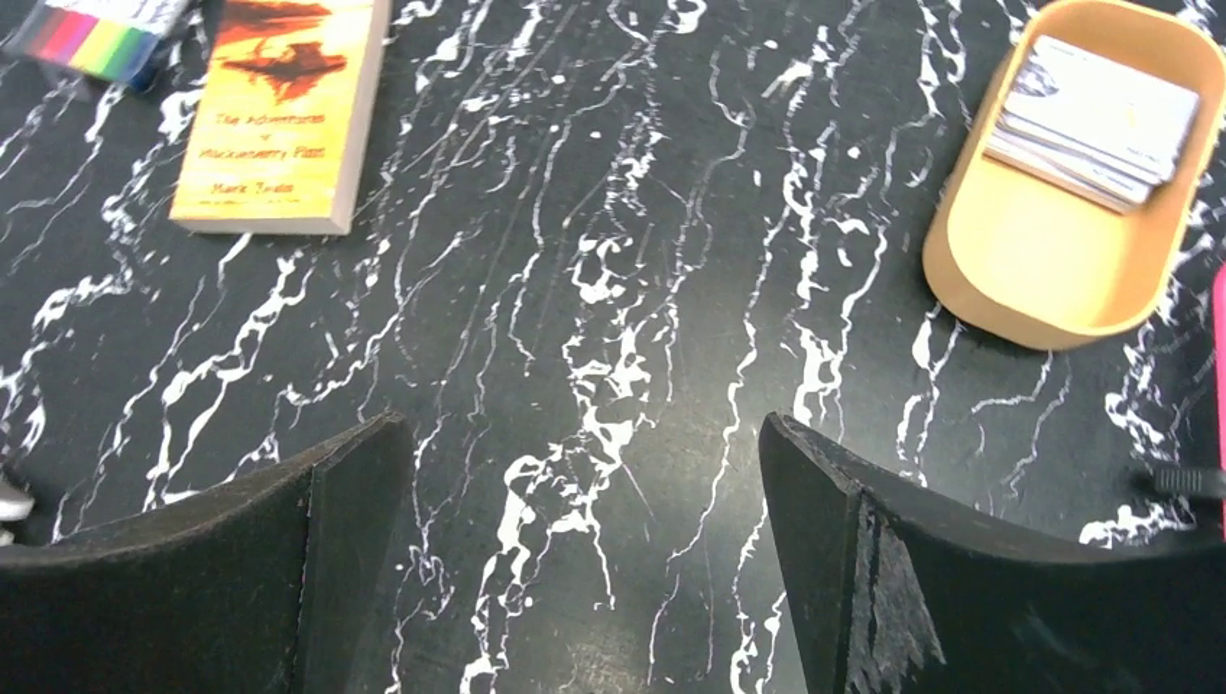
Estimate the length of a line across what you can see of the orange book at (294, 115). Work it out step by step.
Actual span ≈ 11.0 cm
Edges: (202, 98), (368, 130)
Span in the image = √((368 − 202)² + (130 − 98)²) = 169 px
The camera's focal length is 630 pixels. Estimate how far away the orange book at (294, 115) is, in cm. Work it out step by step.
Depth = focal length × actual span ÷ span in the image = 630 × 11.0 ÷ 169 = 41.0 cm
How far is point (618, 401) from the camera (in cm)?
34.4
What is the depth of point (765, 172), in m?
0.371
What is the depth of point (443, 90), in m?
0.405
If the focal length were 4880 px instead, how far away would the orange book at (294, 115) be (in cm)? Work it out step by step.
Depth = focal length × actual span ÷ span in the image = 4880 × 11.0 ÷ 169 = 317.6 cm
